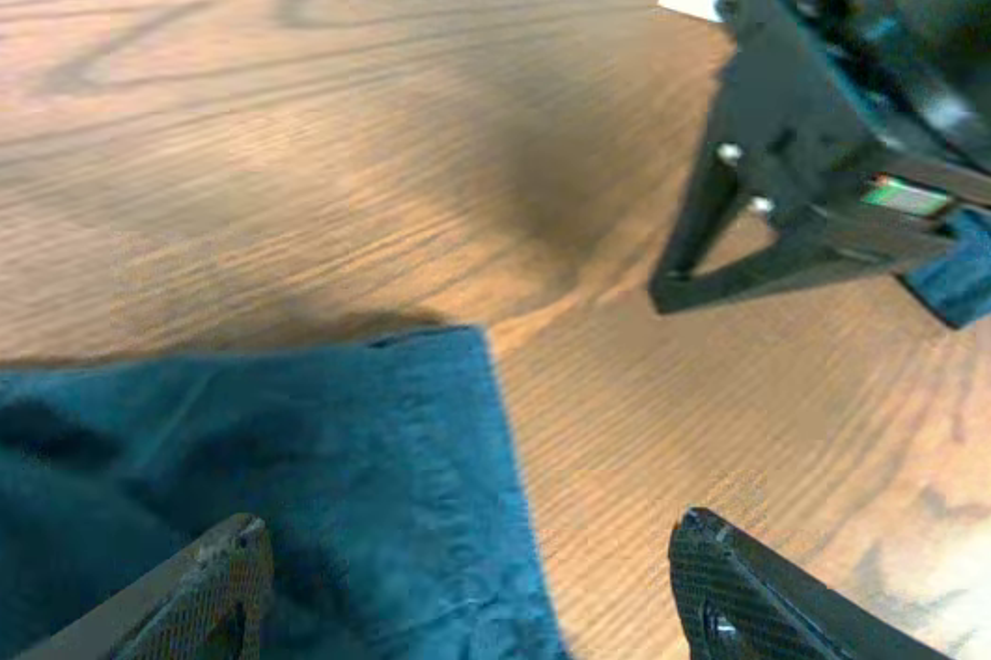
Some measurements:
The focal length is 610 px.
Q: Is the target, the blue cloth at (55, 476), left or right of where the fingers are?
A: left
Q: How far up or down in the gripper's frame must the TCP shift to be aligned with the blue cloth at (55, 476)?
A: down 6.4 centimeters
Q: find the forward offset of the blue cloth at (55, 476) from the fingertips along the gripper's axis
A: approx. 9.2 centimeters
